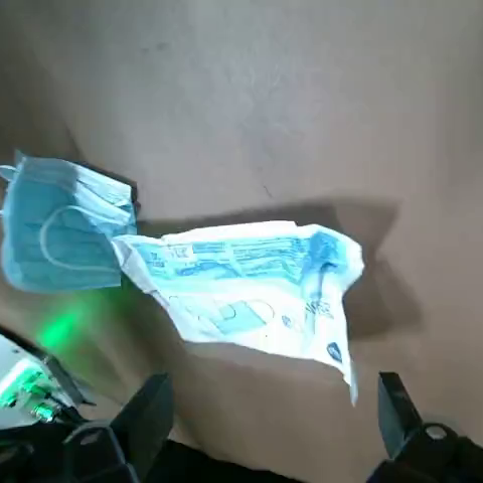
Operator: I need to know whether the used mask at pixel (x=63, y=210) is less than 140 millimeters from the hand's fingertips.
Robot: No.
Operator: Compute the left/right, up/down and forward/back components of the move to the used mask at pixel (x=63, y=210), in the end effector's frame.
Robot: Left 182 millimeters / up 62 millimeters / forward 164 millimeters.
